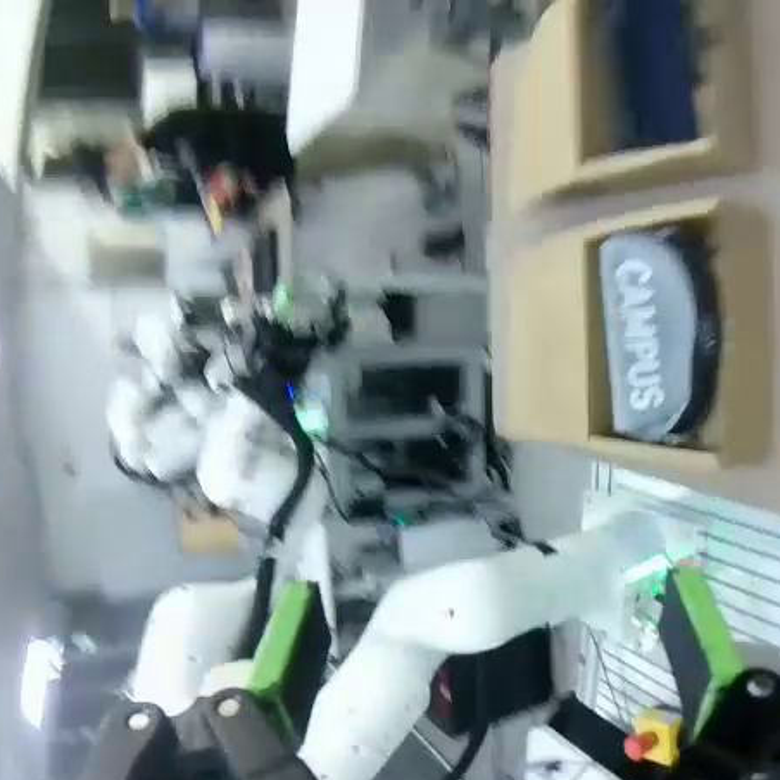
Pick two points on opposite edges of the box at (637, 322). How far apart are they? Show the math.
Real size ≈ 25.3 cm
Opposite edges: (634, 465), (640, 213)
Size in the image = √((640 − 634)² + (465 − 213)²) = 252 px
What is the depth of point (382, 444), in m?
2.549
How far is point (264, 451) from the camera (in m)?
0.794
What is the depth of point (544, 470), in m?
2.352
